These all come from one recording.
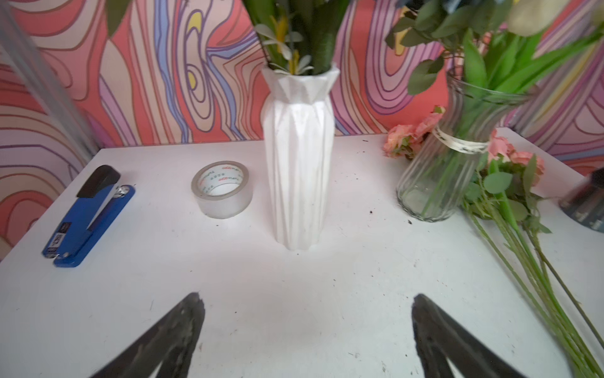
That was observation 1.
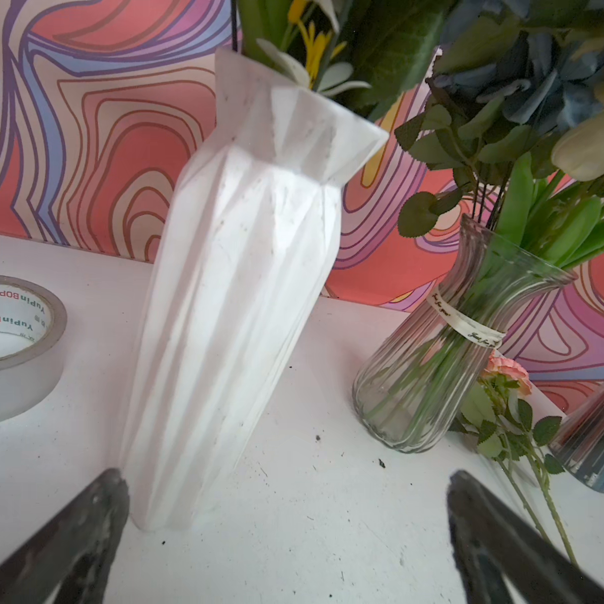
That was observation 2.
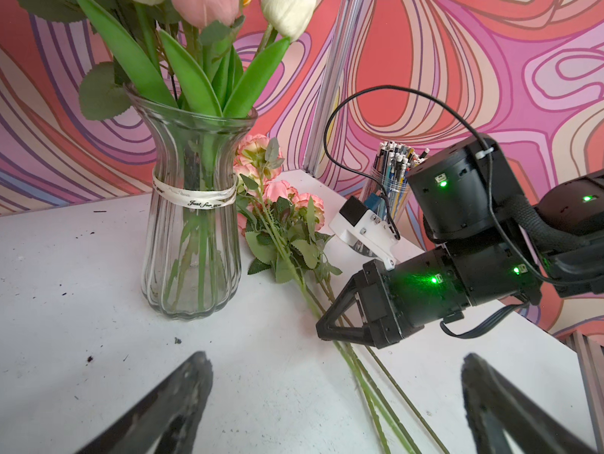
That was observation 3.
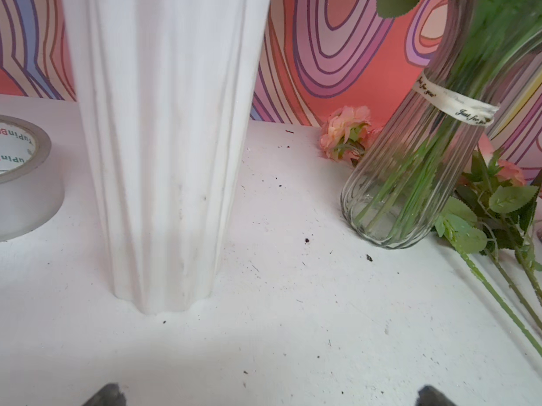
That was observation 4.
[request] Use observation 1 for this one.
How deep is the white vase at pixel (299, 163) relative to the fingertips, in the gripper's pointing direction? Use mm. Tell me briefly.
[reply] Looks like 143 mm.
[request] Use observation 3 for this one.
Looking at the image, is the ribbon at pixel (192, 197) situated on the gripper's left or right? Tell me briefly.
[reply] Confirmed: left.
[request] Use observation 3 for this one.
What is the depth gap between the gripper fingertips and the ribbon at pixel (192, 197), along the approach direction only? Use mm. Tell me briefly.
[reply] 145 mm forward.
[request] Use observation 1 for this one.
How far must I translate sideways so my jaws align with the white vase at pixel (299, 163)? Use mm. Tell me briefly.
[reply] It comes to 4 mm left.
